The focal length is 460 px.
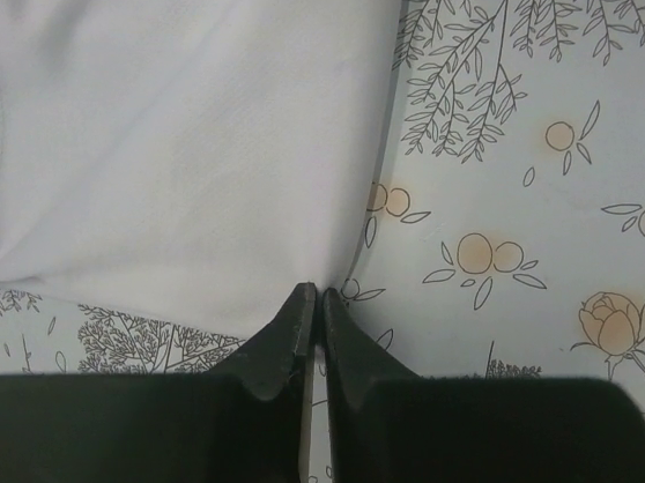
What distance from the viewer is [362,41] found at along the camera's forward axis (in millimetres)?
144

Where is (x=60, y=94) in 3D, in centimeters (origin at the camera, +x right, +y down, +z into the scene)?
(-10.3, -5.8, 17.7)

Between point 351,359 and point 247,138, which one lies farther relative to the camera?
point 247,138

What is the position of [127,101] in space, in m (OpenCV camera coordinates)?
(-0.073, -0.053, 0.169)

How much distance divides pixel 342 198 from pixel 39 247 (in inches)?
4.83

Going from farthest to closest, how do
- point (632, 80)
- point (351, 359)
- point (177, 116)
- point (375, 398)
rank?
point (177, 116) → point (632, 80) → point (351, 359) → point (375, 398)

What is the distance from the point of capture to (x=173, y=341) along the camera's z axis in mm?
170

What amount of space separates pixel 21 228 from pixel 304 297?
0.428ft

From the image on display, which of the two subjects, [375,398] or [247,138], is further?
[247,138]

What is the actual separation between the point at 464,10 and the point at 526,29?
2.0 centimetres

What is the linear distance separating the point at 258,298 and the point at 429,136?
79 millimetres

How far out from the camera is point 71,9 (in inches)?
6.81

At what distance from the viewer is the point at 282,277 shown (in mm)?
157

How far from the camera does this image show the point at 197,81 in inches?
6.26

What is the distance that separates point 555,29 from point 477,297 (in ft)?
0.274

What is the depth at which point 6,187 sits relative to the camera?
184mm

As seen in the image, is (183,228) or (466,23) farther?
(183,228)

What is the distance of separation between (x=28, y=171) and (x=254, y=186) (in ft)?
0.326

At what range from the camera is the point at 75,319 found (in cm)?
18.0

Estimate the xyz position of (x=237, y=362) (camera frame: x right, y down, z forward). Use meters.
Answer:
(-0.016, 0.022, 0.084)

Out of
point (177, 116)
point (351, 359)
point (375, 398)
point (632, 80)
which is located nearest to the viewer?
point (375, 398)

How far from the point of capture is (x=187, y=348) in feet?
0.553

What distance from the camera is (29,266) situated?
178 mm
